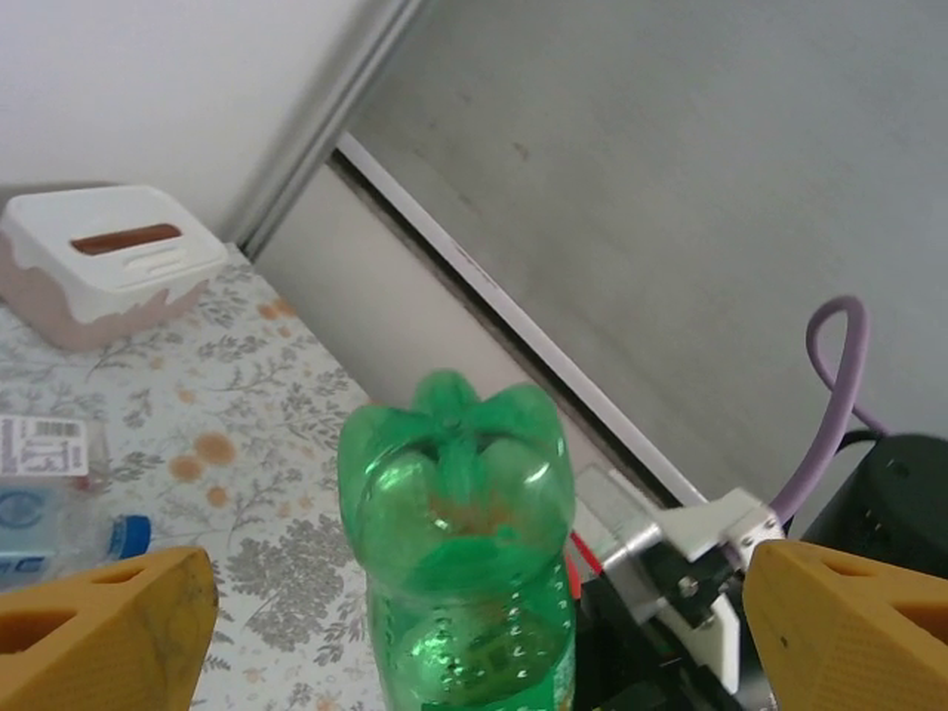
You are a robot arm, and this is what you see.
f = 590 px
how far is the green plastic bottle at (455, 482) away from the gripper tips
In cm, please. Roughly is fine.
Answer: 4
